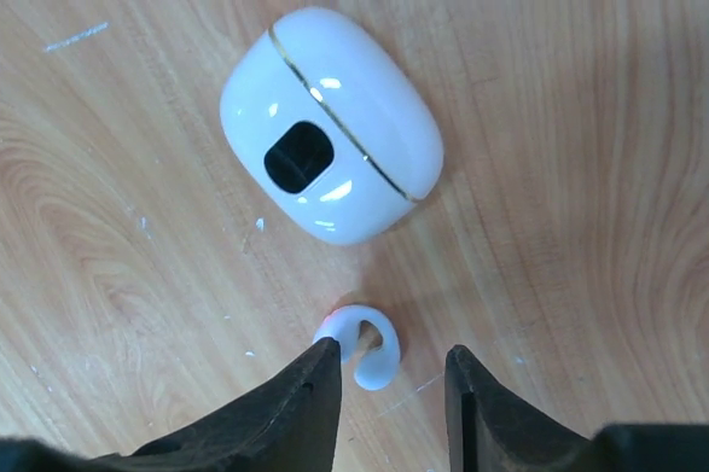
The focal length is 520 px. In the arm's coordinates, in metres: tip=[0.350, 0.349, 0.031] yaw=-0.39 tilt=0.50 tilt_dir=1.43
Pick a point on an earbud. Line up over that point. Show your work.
Earbud: pixel (376, 373)
Going straight down, the gripper lands at: (397, 331)
Error right in the picture: about -0.007 m
Error up in the picture: about -0.014 m
Picture right, in the arm's axes = (cos(yaw), sin(yaw)) = (cos(-0.39), sin(-0.39)) = (0.925, -0.380)
Picture up, in the arm's axes = (-sin(yaw), cos(yaw)) = (0.380, 0.925)
Move = error right * picture right + error up * picture up = -0.007 * (0.925, -0.380) + (-0.014) * (0.380, 0.925) = (-0.012, -0.010) m
New position = tip + move = (0.350, 0.349) + (-0.012, -0.010) = (0.338, 0.339) m
Length of the move = sqrt((-0.012)^2 + (-0.010)^2) = 0.016 m
Already lined up (within 0.02 m)? 0.016 < 0.02, so yes
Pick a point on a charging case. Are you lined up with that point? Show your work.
Charging case: pixel (329, 127)
Going straight down, the gripper lands at: (397, 331)
Error right in the picture: about -0.011 m
Error up in the picture: about 0.063 m
Picture right, in the arm's axes = (cos(yaw), sin(yaw)) = (cos(-0.39), sin(-0.39)) = (0.925, -0.380)
Picture up, in the arm's axes = (-sin(yaw), cos(yaw)) = (0.380, 0.925)
Move = error right * picture right + error up * picture up = -0.011 * (0.925, -0.380) + 0.063 * (0.380, 0.925) = (0.014, 0.062) m
New position = tip + move = (0.350, 0.349) + (0.014, 0.062) = (0.364, 0.411) m
Length of the move = sqrt(0.014^2 + 0.062^2) = 0.064 m
Lined up (within 0.02 m)? 0.064 >= 0.02, so no
